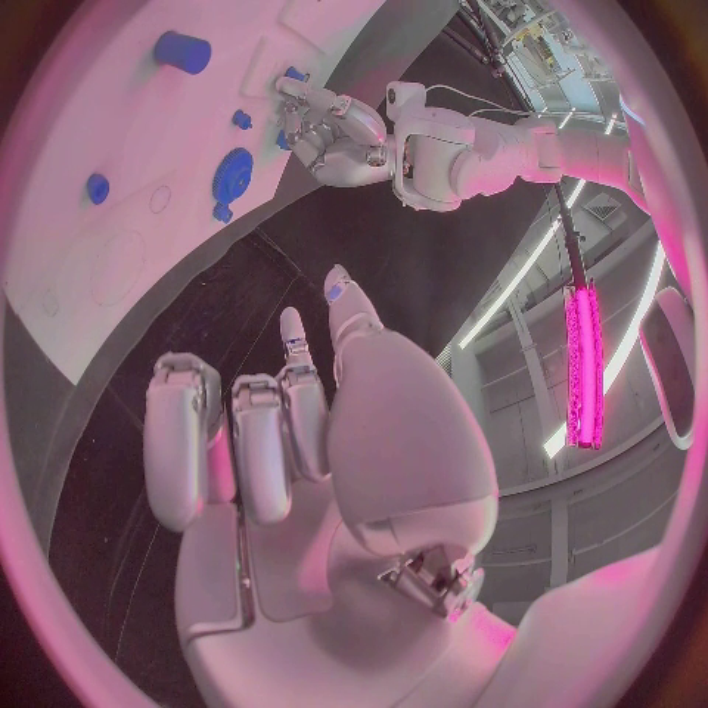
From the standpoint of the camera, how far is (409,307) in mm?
1135

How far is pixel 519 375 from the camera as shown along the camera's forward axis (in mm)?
2080

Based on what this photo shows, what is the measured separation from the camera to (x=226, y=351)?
67.7cm

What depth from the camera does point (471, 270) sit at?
1038 millimetres

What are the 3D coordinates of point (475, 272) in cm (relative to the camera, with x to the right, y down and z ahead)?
(78.6, -39.9, 104.4)

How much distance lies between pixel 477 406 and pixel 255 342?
259.9 cm

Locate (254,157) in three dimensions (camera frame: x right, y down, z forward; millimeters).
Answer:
(-126, -212, 202)

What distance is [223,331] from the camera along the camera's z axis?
0.665 metres

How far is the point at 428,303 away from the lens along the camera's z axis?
1.134m

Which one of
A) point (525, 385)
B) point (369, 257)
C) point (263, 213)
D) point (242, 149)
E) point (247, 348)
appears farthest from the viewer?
point (525, 385)

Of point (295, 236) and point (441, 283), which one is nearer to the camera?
point (295, 236)

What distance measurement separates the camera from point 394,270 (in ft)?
3.317

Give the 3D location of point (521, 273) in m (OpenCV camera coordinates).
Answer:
(1.989, -0.730, 1.708)

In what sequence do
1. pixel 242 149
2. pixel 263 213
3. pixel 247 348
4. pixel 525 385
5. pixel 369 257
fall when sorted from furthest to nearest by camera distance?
pixel 525 385 → pixel 369 257 → pixel 247 348 → pixel 263 213 → pixel 242 149

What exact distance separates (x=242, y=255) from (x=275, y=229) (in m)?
0.189

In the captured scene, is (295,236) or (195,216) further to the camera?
(295,236)

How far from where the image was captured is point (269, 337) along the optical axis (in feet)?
2.604

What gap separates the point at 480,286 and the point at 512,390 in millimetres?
1876

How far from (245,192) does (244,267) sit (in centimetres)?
53.7

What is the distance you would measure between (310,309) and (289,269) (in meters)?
0.175

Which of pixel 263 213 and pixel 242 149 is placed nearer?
pixel 242 149

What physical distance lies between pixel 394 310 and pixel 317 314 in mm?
469

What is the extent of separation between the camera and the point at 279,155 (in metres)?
0.251
